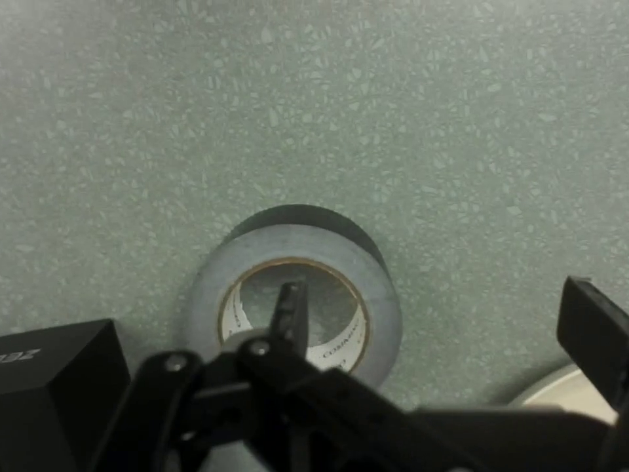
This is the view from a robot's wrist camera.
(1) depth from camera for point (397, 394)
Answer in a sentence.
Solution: The z-distance from the camera to point (397, 394) is 0.323 m.
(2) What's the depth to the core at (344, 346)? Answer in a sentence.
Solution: The core at (344, 346) has a depth from the camera of 0.288 m.
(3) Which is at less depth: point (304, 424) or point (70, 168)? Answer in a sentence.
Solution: Of point (70, 168) and point (304, 424), the one nearer the lens is point (304, 424).
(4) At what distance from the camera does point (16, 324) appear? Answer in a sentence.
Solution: Point (16, 324) lies at roughly 0.322 m from the camera.
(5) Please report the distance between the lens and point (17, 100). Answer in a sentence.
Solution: In this image, the depth of point (17, 100) is roughly 0.285 m.
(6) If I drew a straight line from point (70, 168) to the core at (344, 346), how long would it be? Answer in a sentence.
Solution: The actual distance between point (70, 168) and the core at (344, 346) is close to 0.195 m.
